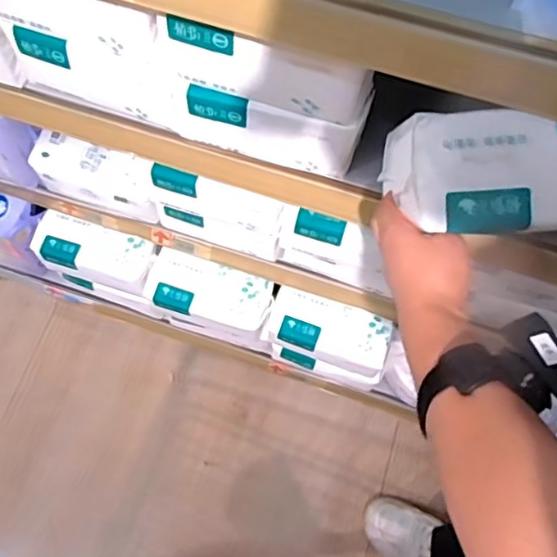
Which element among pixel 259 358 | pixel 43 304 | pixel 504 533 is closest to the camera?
pixel 504 533

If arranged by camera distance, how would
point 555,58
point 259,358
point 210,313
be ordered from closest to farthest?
point 555,58, point 210,313, point 259,358

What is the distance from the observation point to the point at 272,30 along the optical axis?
478 millimetres

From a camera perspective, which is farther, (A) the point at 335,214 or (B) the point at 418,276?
(A) the point at 335,214

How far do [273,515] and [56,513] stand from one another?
0.43 metres

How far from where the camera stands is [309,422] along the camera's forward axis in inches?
51.54

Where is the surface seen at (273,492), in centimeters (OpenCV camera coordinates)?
(-1.2, 43.6, 126.2)

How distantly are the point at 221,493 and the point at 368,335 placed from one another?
19.79 inches

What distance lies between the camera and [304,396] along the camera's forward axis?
144.4cm

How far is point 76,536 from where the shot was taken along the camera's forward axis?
3.915 feet

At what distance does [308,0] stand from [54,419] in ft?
3.46

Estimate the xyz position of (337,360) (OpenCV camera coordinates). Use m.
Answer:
(0.097, 0.135, 1.026)

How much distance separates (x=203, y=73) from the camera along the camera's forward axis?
60.0cm

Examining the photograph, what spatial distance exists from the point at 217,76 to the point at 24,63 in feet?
0.85

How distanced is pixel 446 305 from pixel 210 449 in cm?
92.5

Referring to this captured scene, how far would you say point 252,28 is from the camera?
0.48 metres

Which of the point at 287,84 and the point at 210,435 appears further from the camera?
the point at 210,435

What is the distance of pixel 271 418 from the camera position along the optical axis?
51.37 inches

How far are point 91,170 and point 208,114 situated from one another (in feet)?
1.18

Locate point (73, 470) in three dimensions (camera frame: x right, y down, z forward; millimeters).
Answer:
(-412, 384, 1230)

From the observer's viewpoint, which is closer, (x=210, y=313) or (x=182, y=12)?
(x=182, y=12)

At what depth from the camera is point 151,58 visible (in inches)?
24.03

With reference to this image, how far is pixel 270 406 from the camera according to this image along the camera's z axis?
4.316 ft
